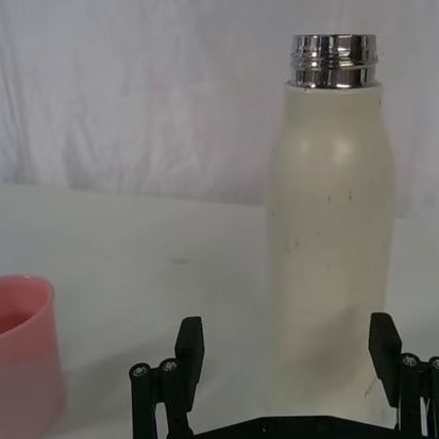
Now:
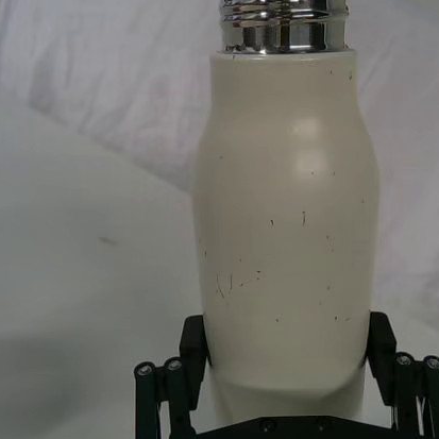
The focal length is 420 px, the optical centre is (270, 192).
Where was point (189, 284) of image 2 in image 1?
[258, 266]
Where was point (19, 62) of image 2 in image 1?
[49, 158]
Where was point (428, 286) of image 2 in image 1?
out of view
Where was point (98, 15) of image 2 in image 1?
[94, 91]
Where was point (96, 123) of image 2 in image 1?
[129, 180]
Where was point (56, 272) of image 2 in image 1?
[153, 294]
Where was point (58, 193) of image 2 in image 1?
[127, 241]
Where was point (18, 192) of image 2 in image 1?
[97, 252]
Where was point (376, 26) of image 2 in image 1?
out of view
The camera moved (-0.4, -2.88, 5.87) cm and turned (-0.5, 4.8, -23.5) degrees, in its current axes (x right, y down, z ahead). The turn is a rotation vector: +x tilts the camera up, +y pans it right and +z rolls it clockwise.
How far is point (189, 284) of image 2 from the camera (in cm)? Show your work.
Match in image 1: (258, 266)
Lens distortion: small
Without the rotation = (258, 266) rotated by (0.5, -4.8, 23.5) degrees = (196, 245)
Shift in y = 245 - 284 = -39 px
Pixels from centre = 245 - 192 = 53 px
Depth = (focal length * move down - pixels from centre * move ahead) / shift = (420 * (-2.88) - 53 * 5.87) / (-39) = (-1209.6 - 311.11) / (-39) = -1520.71 / (-39) = 39.0 cm
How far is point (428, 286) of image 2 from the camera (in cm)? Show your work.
Match in image 1: out of view, so can't triangulate
Depth by eye ~ 54.3 cm
